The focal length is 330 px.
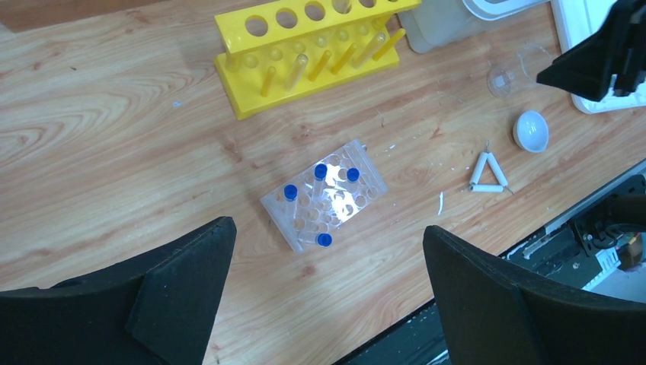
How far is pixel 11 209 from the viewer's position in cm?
31.6

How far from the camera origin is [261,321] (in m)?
0.38

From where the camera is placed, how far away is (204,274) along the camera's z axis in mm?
115

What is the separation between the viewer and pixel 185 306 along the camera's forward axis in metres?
0.10

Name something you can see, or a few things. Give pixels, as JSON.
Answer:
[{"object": "clear rack", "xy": [327, 198]}]

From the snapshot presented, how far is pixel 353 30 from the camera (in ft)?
1.41

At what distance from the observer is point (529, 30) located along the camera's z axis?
1.798 feet

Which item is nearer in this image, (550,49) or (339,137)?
(339,137)

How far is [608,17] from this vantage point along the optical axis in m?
0.31

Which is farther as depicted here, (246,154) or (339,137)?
(339,137)

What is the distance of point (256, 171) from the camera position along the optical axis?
39.1cm

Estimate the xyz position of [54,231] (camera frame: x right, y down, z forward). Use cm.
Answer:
(-27.4, 4.6, 32.5)

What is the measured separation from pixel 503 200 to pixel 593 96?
7.17 inches

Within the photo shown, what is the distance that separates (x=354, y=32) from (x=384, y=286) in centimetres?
33.4

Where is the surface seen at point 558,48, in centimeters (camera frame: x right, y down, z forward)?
(39.8, -23.9, 56.4)

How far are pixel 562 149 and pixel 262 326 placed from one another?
54.5 cm

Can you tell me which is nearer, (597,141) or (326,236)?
(326,236)

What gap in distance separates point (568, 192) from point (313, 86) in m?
0.46
